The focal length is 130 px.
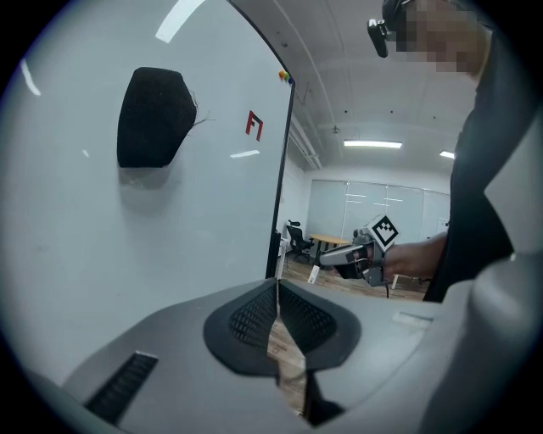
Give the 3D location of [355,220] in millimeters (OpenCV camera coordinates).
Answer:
(2211, 123, 3110)

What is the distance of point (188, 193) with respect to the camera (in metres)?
0.160

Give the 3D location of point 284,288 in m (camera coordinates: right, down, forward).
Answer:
(0.009, 0.057, 0.092)

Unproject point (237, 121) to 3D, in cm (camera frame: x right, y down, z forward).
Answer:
(-6.7, -17.9, 20.5)

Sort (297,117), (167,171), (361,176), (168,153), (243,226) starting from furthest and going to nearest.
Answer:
(361,176) → (297,117) → (243,226) → (167,171) → (168,153)

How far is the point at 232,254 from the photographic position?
0.249m

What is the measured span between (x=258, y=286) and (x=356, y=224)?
375.9 cm

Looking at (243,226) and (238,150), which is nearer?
(238,150)

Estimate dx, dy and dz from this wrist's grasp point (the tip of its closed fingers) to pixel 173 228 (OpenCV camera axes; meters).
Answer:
(-0.141, -0.037, 0.037)

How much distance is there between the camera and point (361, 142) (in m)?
2.215

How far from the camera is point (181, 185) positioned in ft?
0.489

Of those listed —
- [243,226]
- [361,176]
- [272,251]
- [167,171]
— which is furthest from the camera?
[361,176]

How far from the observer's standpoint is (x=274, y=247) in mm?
384

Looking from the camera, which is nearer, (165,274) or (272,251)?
(165,274)

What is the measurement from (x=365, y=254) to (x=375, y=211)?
3619 mm

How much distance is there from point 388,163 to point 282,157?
412.2 centimetres

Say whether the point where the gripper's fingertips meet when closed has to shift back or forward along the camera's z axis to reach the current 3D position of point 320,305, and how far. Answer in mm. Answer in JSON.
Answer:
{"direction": "back", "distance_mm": 46}

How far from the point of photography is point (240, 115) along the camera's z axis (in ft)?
0.681

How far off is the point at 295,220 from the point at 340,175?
185.0 centimetres

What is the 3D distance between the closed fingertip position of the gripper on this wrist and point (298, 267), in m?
2.967

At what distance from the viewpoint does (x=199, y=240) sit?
184 mm

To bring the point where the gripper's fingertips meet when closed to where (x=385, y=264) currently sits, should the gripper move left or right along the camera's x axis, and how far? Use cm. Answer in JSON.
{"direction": "right", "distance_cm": 24.1}

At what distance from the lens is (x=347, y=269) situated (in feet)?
0.932

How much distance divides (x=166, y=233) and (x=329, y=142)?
4.148 meters

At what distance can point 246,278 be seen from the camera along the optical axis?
0.977 ft

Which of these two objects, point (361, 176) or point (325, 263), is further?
point (361, 176)

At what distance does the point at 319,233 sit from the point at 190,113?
3764 millimetres
